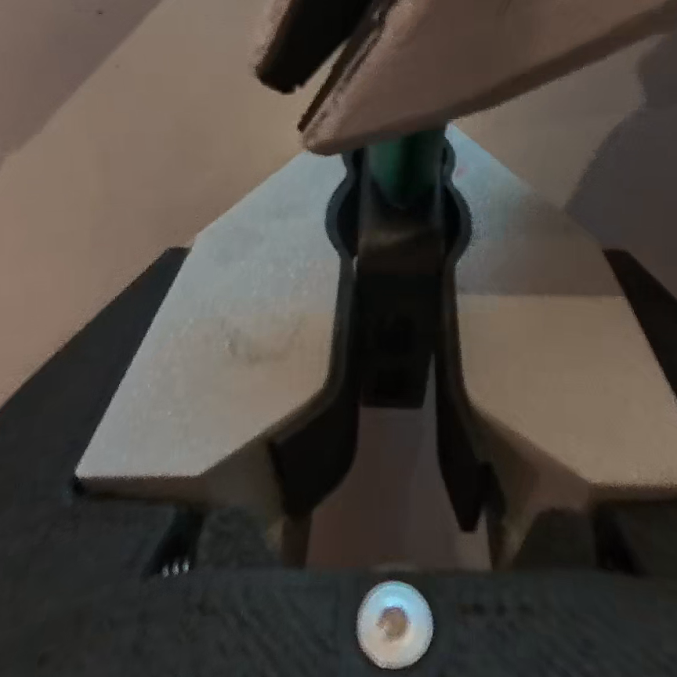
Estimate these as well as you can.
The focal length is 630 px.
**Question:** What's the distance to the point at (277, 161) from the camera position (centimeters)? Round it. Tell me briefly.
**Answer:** Measured from the camera, the point at (277, 161) is 17cm away.

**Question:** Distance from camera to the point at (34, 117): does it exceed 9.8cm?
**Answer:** yes

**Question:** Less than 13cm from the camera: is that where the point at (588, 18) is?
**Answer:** yes

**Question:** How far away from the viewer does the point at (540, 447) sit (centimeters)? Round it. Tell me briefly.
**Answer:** The distance between the lens and the point at (540, 447) is 7cm.

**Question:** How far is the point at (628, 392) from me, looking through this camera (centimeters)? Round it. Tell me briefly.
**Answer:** From where the picture was taken, the point at (628, 392) is about 7cm away.

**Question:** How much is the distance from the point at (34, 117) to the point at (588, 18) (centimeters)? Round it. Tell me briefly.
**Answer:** The straight-line distance between the point at (34, 117) and the point at (588, 18) is 18cm.

